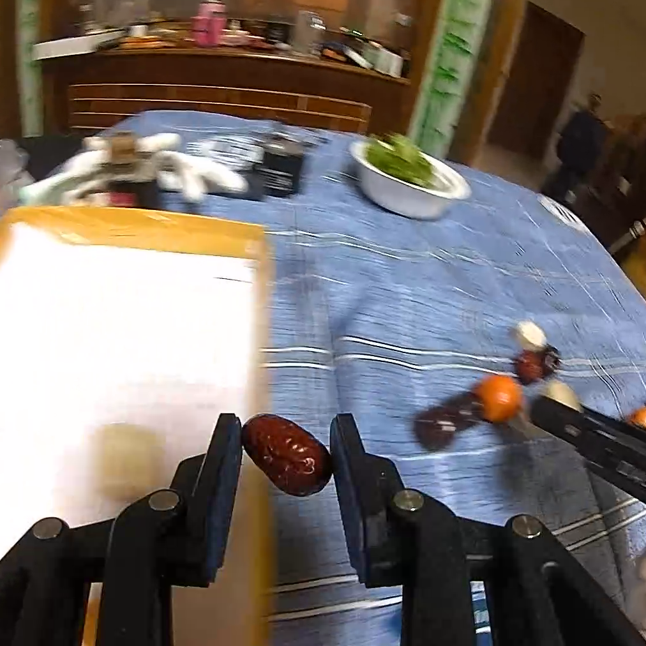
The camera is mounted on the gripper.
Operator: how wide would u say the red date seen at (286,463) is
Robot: 1.9 centimetres
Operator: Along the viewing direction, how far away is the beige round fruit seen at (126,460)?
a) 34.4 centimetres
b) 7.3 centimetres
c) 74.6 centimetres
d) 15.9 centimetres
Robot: d
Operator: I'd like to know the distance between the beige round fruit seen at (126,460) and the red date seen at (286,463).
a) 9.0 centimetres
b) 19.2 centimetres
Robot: a
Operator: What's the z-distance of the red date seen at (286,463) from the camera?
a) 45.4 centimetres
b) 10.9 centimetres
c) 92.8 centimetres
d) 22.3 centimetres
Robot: b
